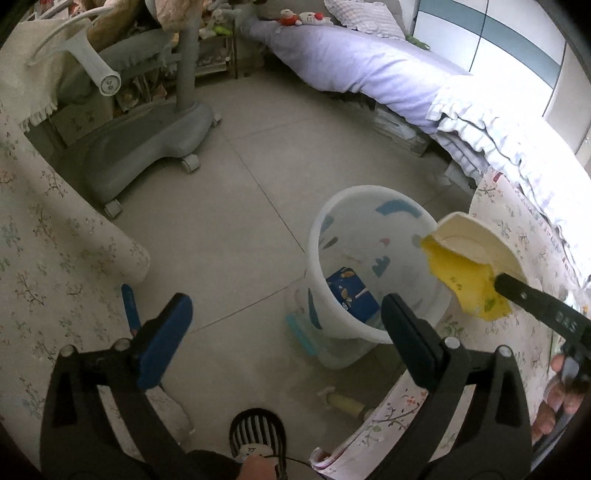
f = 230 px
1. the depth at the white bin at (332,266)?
36.2 centimeters
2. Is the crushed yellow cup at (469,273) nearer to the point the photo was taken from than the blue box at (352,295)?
yes
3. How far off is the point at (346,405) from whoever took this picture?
31.3 centimeters
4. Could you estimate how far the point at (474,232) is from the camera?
14.2 centimeters
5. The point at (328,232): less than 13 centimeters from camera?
no
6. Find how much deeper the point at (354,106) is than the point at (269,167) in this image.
27.0 centimeters
